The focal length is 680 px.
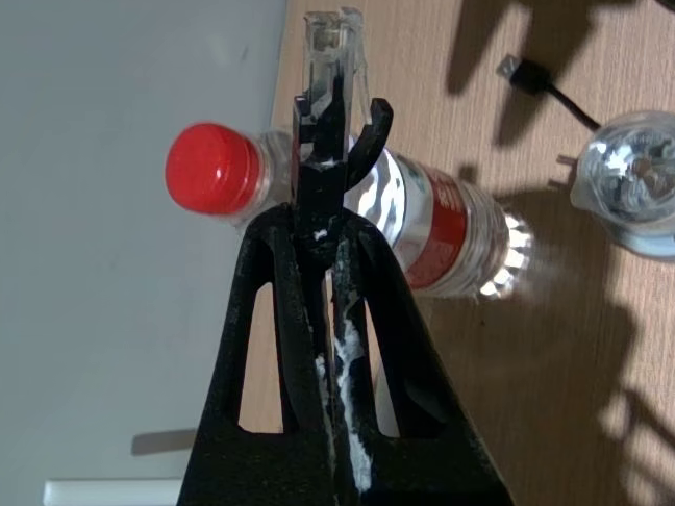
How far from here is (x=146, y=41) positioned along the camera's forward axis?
403mm

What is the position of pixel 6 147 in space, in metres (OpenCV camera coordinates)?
(-0.175, -0.056, 0.340)

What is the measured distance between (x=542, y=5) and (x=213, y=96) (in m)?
0.21

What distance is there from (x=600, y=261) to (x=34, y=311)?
0.31 metres

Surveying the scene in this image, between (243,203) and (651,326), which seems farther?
(651,326)

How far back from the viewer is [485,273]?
378 millimetres

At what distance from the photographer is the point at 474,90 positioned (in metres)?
0.44

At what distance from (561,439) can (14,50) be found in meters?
0.36

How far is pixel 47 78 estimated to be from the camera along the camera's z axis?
0.36 m

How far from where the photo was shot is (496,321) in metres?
0.41

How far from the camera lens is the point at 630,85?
0.38m

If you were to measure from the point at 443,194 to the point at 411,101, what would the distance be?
0.521 feet

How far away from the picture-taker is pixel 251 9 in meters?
0.46

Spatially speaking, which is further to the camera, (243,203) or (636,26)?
(636,26)

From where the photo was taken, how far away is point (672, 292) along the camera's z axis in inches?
13.94

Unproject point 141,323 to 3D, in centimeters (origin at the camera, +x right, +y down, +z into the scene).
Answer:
(-12.3, 4.4, 41.1)

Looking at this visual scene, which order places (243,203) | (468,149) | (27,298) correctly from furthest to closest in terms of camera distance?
(468,149)
(27,298)
(243,203)
